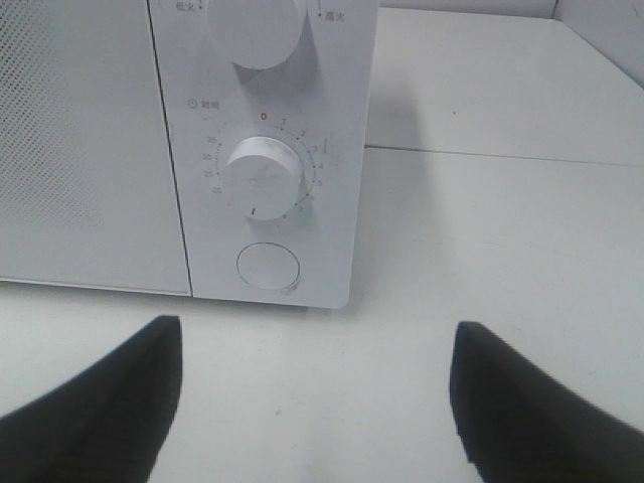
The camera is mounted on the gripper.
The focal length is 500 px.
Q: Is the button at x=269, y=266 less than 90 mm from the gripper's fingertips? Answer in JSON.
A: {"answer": false}
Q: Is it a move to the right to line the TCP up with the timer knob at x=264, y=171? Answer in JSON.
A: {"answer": false}
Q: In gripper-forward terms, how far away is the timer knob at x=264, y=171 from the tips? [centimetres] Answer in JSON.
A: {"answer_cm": 11.9}
